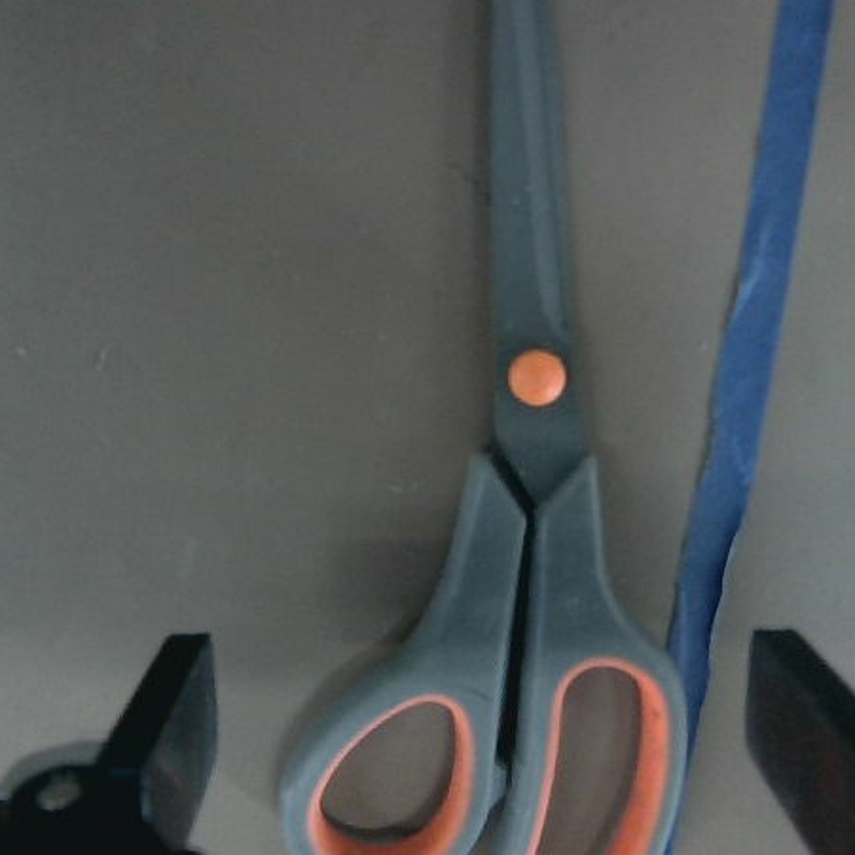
In the camera on the hand, the scissors near (522, 618) is how much up or down from the gripper center line? Roughly is fine. Up: 16 mm.
Relative to the gripper, how far over to the left or right is the scissors near (522, 618)? Roughly is fine. Right: 9 mm.
What's the camera's distance to the scissors near (522, 618)? Roughly is fine. 166 mm.
